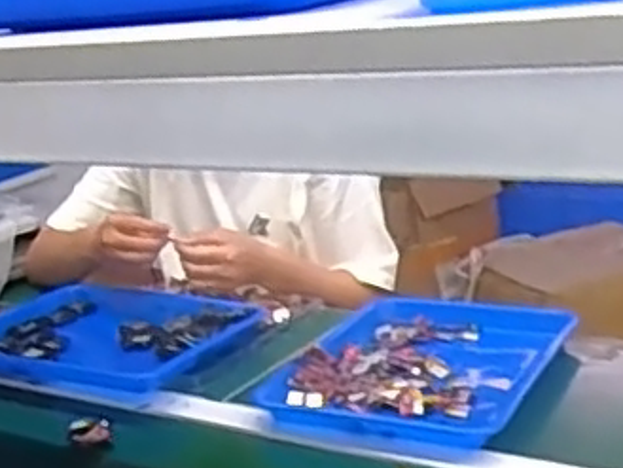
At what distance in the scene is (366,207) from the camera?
53.39 inches

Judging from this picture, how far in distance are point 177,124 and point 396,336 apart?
0.703 metres

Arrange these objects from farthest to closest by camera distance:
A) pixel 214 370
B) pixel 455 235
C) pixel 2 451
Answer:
pixel 455 235, pixel 2 451, pixel 214 370

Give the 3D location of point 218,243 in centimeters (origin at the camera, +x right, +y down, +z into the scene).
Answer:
(-11.5, 1.2, 129.4)

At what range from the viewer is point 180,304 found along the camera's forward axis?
4.095ft

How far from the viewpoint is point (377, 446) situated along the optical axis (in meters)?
0.936

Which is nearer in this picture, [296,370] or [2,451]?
[296,370]

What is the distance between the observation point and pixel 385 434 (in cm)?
93.9

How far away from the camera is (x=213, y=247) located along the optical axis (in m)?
1.295

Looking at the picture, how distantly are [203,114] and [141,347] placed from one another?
2.477 ft

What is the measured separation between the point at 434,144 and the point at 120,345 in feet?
2.790

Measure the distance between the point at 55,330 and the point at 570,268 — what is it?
1645mm

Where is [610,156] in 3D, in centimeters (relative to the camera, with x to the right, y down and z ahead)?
(9.6, -2.5, 34.6)

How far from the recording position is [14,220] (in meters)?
1.445

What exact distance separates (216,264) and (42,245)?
0.324 meters

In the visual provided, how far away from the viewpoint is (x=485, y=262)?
265.2 centimetres

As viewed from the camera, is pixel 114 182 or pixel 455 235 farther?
pixel 455 235

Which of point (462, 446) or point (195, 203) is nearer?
point (462, 446)

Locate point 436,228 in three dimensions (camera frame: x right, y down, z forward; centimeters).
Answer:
(33.1, -1.5, 283.2)

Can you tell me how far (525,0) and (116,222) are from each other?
954mm

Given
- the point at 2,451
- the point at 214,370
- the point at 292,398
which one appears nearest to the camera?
the point at 292,398

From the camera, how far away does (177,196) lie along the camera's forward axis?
143.4cm

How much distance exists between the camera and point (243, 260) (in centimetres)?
127.5
